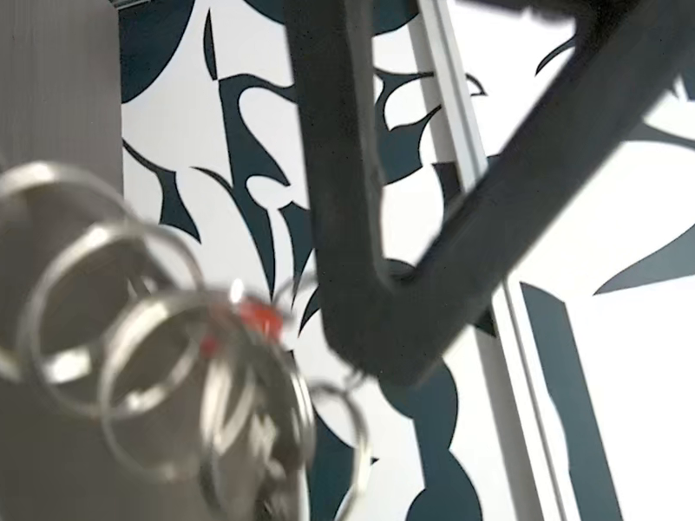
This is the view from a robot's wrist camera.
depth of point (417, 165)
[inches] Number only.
26.2
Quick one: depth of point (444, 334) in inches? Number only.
3.5
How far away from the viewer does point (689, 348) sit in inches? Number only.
23.0
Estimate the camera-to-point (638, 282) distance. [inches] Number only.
23.7
